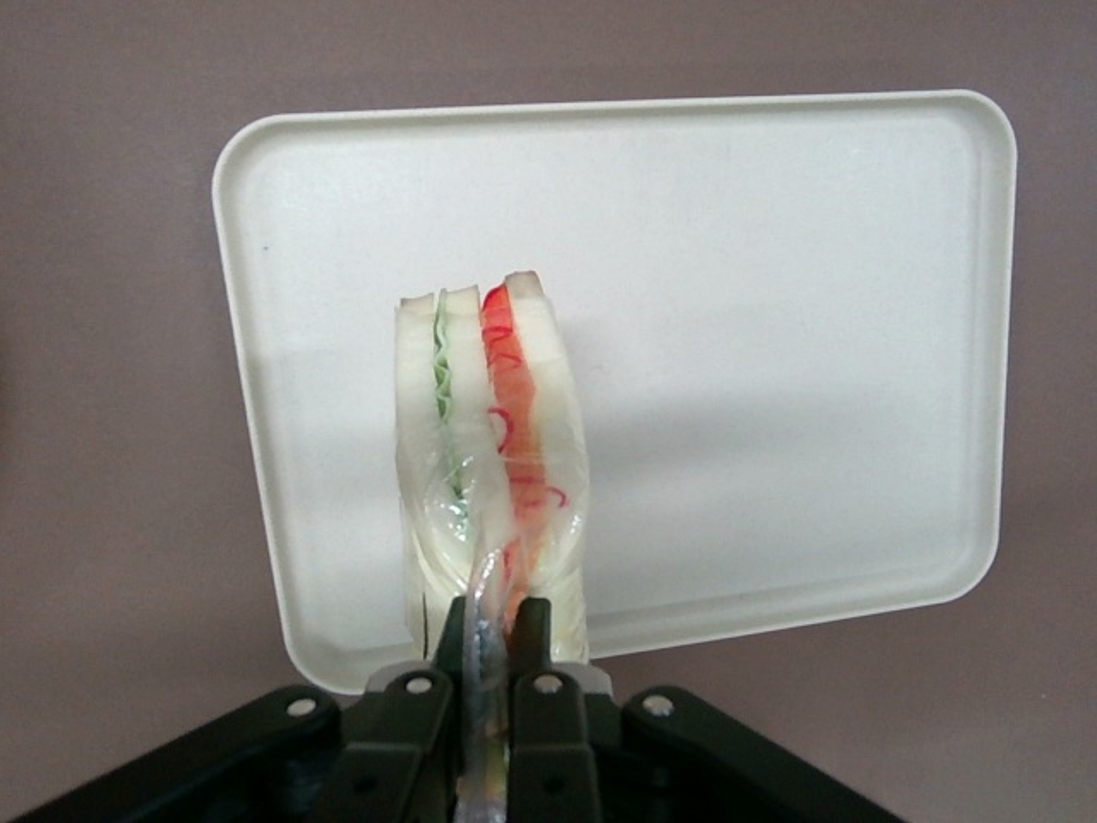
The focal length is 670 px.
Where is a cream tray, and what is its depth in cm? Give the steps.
Location: (772, 309)
Endpoints: (612, 103), (635, 649)
Size in pixels = sqrt((635 - 612)**2 + (649 - 103)**2) = 546 px
Physical size ~ 26.8 cm
Distance from the camera = focal length * physical size / size in pixels = 670 * 26.8 / 546 = 32.9 cm
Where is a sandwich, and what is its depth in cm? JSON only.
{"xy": [492, 467], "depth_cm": 16.6}
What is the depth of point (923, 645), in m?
0.381
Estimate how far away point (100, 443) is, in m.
0.297
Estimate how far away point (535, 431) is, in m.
0.174
